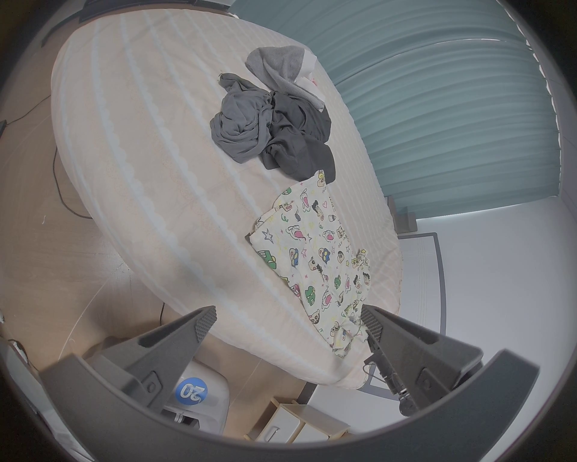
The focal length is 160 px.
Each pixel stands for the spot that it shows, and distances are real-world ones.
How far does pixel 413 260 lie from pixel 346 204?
1174 mm

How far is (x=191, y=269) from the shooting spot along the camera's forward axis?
0.206 metres

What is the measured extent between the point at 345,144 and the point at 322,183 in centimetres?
50.5

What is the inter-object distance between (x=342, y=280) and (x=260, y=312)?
0.345 meters

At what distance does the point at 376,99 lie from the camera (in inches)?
39.97

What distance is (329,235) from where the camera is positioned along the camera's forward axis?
47.6 cm

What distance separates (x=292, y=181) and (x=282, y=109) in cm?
17.2

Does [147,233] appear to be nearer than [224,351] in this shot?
Yes

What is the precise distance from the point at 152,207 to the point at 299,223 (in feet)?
0.925

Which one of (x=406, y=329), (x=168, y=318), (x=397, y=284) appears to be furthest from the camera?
(x=397, y=284)

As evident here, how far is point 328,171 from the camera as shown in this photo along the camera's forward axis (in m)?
0.461

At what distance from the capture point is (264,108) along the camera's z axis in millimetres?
265

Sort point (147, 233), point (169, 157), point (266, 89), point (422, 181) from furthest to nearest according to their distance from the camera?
point (422, 181) → point (266, 89) → point (169, 157) → point (147, 233)

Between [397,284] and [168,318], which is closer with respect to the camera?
[168,318]

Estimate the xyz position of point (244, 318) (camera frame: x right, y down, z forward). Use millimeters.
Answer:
(-79, 159, 255)

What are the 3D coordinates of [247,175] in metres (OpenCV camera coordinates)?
(-0.080, -0.111, 0.294)

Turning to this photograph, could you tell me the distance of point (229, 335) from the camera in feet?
0.840

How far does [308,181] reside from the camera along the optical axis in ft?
1.280

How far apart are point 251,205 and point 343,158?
0.596 metres

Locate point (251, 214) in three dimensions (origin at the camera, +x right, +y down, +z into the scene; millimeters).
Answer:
(-68, -33, 291)

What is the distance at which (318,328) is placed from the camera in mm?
381

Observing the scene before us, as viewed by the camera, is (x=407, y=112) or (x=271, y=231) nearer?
(x=271, y=231)

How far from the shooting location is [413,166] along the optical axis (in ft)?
4.063
